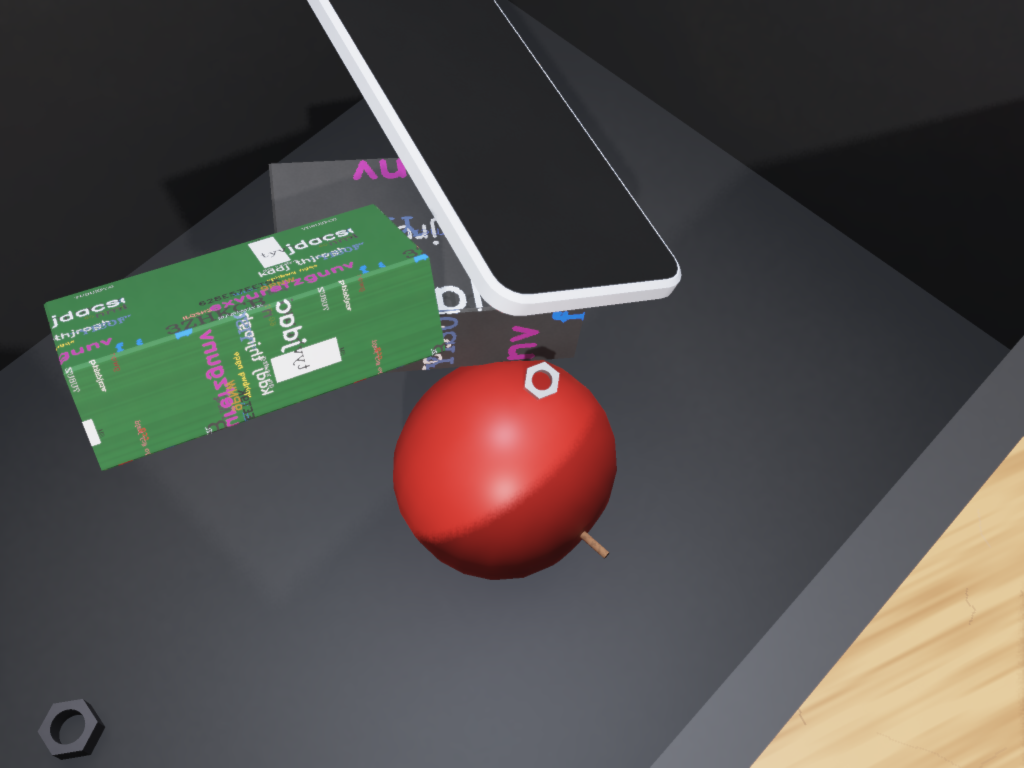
(1) Is the surface at (608, 413) further away from the camera than the nut near (57, 721)? Answer in JSON.
Solution: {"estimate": true}
(2) what is distance of the box near (244, 332) to the camera
I need it in centimetres. Answer in JSON.
Solution: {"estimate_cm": 27.7}
(3) depth from camera for the surface at (898, 671)
I need it in centimetres. Answer in JSON.
Solution: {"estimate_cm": 38.5}
(4) Looking at this photo, what's the depth of the surface at (622, 455)? I need it in centimetres. Answer in JSON.
Solution: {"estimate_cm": 41.6}
(5) Let me know the depth of the surface at (622, 260). I need it in centimetres. Answer in JSON.
Solution: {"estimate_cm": 34.5}
(6) So how far away from us is the surface at (340, 49) in this picture? I need it in centimetres. Answer in JSON.
Solution: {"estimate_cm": 36.5}
